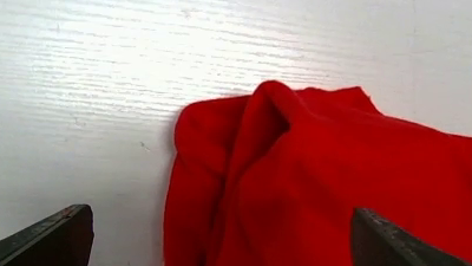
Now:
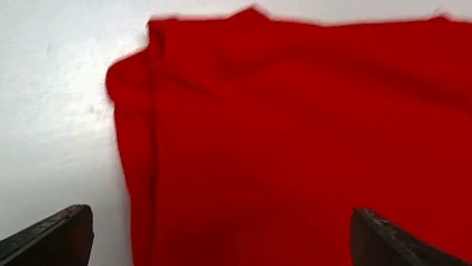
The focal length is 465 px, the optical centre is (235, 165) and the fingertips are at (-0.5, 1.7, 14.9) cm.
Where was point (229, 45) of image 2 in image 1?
[325, 122]
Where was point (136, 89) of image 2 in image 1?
[210, 142]
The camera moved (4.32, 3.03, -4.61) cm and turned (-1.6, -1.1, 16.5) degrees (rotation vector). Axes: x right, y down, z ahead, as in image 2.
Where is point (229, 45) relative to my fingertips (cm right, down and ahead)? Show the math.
Same point in image 1: (325, 122)
Lens distortion: small
With the camera's turn undone = (325, 122) rotated by (1.6, 1.1, -16.5) degrees = (317, 84)
Shift in x = 317 − 229 = 88 px
Pixels from centre = 317 − 235 = 82 px
Depth = (focal length × move right − pixels from centre × move ahead) / shift = (465 × 4.32 − 82 × (-4.61)) / 88 = (2008.8 − (-378.02)) / 88 = 2386.82 / 88 = 27.1 cm
Right of the camera = (x − centre x) × depth / focal length = (229 − 235) × 27.1 / 465 = -0.3 cm
Down from the camera = (y − centre y) × depth / focal length = (45 − 165) × 27.1 / 465 = -7.0 cm
From the fingertips = (right, down, depth) − fingertips = (-0.3, -7.0, 27.1) − (-0.5, 1.7, 14.9) = (0.2, -8.7, 12.2) cm
Would closing now pinch that exact spot? no
